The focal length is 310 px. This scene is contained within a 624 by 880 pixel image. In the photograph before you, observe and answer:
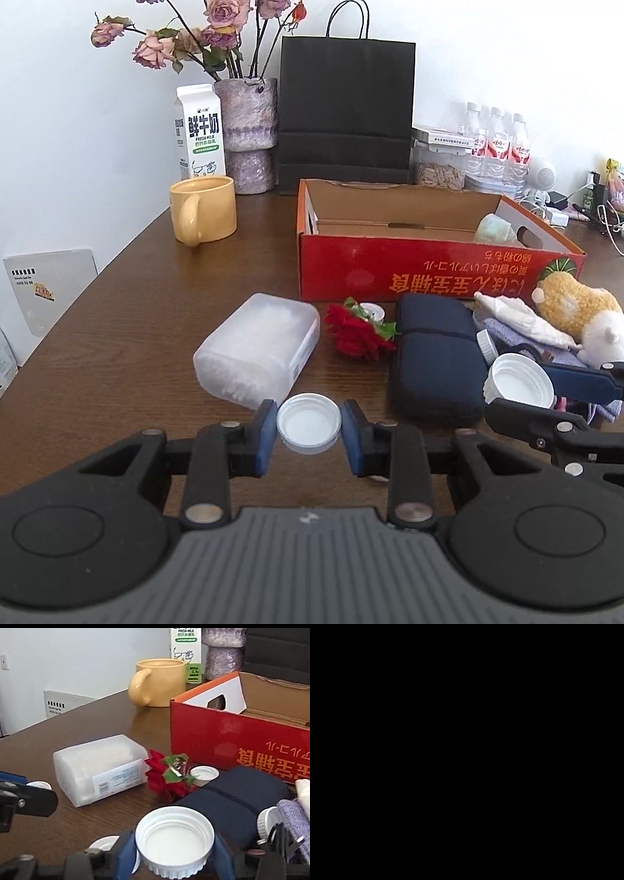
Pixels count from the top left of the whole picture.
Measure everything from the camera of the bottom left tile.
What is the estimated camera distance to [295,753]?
290mm

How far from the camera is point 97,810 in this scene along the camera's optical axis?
11.44 inches

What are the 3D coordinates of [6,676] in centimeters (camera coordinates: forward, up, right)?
(156.6, 43.3, -83.3)

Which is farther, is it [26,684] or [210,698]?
[26,684]

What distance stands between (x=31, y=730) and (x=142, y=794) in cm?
28.0

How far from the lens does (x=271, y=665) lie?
2.131ft

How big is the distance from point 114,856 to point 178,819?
0.05 metres

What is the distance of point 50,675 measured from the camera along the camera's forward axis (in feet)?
4.34

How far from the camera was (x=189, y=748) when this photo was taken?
365mm

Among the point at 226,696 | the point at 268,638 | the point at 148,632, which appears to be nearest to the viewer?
the point at 226,696

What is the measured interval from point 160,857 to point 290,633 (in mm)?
630

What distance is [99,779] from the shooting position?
0.29 metres

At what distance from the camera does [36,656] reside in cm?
134.7

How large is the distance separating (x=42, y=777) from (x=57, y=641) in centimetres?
104.3

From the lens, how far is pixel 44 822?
0.903 ft

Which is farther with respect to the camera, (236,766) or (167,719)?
(167,719)

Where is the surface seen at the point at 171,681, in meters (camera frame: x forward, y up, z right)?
(0.554, 0.131, 0.029)
